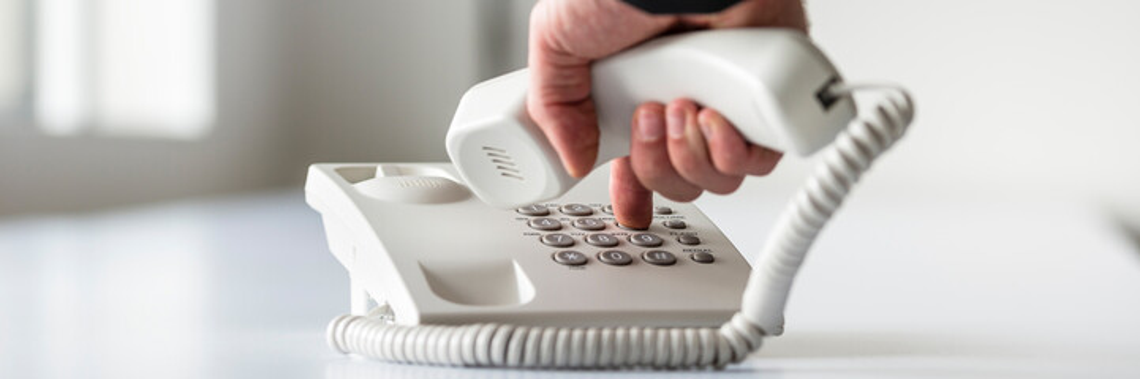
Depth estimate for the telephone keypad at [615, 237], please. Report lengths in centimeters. Looks like 93.4 cm.
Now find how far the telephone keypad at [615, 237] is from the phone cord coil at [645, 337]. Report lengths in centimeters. 13.9 cm or so.
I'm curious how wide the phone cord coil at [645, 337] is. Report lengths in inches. I'd put it at 0.6 in.
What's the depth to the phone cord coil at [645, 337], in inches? 31.6 in or so.
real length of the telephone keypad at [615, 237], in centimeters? That's around 9.8 cm.
